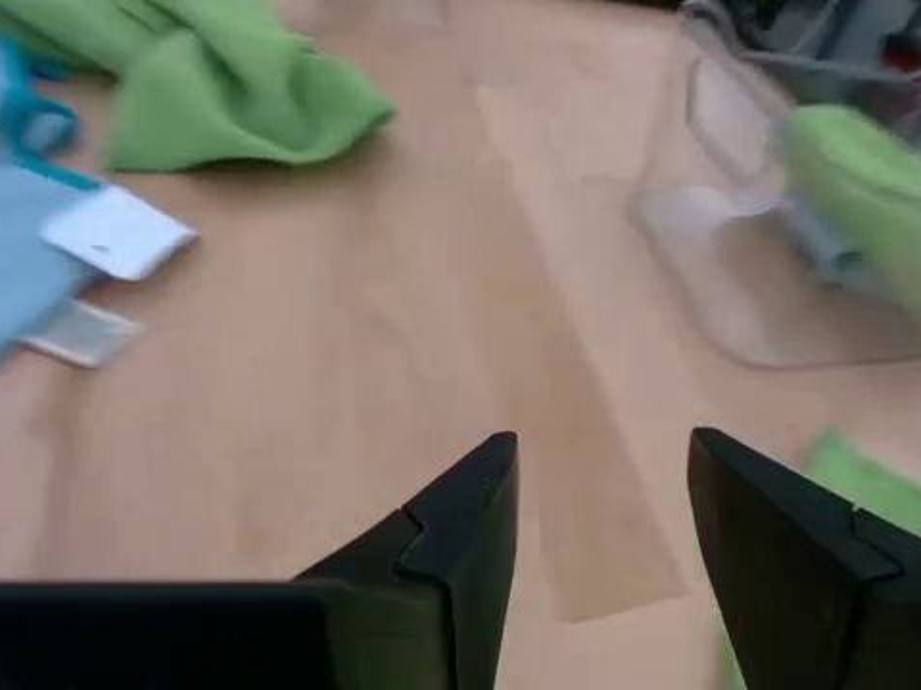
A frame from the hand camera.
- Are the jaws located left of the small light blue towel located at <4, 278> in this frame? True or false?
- False.
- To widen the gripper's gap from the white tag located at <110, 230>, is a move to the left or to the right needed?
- Right.
